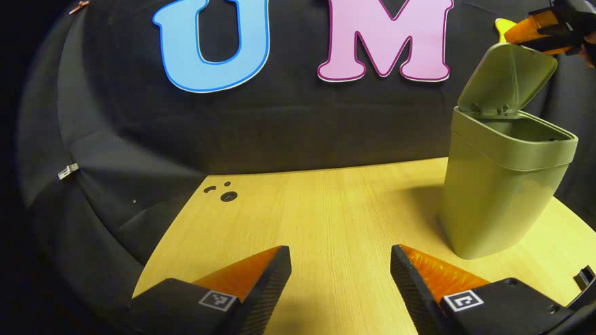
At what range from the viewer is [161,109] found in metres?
0.499

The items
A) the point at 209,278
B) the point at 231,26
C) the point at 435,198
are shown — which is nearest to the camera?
the point at 209,278

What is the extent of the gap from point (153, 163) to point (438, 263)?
2.535ft

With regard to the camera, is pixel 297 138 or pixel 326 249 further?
pixel 297 138

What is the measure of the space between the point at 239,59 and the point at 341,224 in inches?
18.62

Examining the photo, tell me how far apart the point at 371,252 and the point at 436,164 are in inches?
17.33

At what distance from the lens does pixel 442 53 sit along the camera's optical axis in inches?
15.15

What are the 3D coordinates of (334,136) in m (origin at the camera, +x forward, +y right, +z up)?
(0.575, 0.096, 0.094)

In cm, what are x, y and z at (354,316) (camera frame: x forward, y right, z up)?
(25.6, 7.1, -26.7)

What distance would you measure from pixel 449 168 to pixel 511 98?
20.9 cm

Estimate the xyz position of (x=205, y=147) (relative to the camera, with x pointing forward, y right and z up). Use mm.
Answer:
(600, -276, 63)

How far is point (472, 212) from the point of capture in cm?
27.1

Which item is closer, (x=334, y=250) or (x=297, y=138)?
(x=334, y=250)

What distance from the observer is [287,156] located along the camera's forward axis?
2.056 ft

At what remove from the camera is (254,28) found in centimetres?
37.4

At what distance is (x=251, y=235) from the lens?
46.2 centimetres

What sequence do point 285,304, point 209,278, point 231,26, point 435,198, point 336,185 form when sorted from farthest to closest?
point 336,185, point 435,198, point 231,26, point 285,304, point 209,278

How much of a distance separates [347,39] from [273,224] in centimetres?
50.1

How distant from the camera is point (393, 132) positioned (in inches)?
22.01

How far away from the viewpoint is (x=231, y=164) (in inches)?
25.68

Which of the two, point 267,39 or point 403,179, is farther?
point 403,179

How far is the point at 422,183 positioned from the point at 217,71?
632 mm

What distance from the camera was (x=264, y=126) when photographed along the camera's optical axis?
554mm
